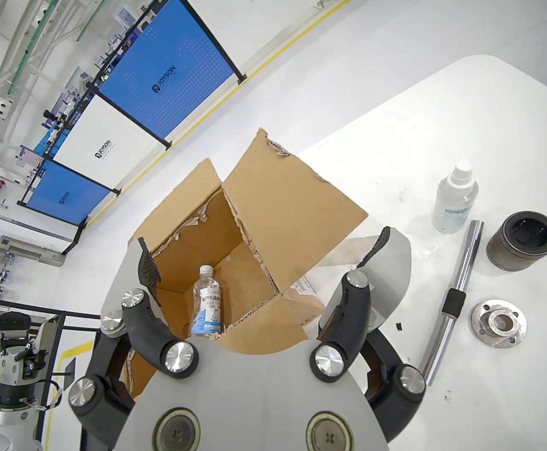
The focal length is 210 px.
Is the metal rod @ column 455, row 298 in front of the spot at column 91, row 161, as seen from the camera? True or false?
True
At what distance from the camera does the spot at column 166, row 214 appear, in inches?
18.5
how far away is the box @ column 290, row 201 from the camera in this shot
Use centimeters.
26.2
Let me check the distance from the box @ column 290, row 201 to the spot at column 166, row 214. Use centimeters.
32.3
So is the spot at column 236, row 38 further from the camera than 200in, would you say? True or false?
False
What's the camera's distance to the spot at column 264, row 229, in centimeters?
27.5
